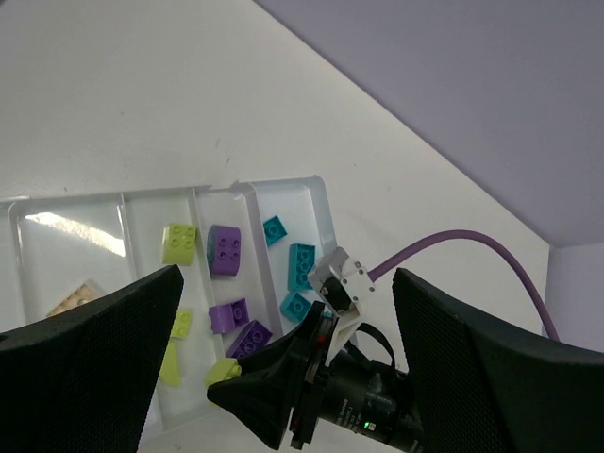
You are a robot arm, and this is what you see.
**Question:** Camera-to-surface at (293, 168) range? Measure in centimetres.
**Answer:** 56.7

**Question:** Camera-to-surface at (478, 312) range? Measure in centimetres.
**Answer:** 10.1

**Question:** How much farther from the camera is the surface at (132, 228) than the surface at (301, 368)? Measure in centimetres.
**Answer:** 15.7

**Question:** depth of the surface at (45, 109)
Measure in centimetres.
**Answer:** 41.6

